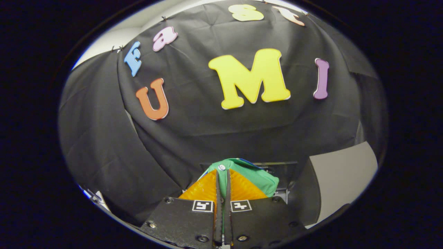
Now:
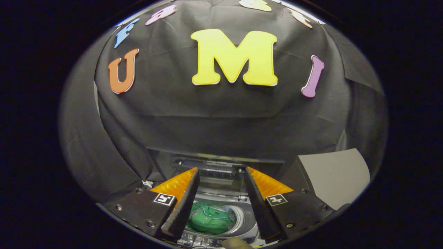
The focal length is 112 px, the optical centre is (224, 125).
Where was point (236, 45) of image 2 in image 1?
[249, 69]
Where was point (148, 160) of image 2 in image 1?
[189, 172]
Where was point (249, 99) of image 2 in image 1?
[270, 113]
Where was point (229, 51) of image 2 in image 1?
[245, 75]
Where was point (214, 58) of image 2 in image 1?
[235, 85]
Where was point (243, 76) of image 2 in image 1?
[261, 96]
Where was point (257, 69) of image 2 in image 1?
[271, 87]
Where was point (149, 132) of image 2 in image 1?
[190, 149]
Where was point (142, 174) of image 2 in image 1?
[183, 184]
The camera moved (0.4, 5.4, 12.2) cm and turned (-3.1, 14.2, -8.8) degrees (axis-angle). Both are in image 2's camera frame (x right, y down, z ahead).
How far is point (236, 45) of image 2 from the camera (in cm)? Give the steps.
Match in image 1: (249, 69)
Lens distortion: too large to triangulate
Depth by eye: about 32.2 cm
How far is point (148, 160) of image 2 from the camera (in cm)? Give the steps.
Match in image 1: (189, 172)
Lens distortion: too large to triangulate
Depth by eye: about 73.0 cm
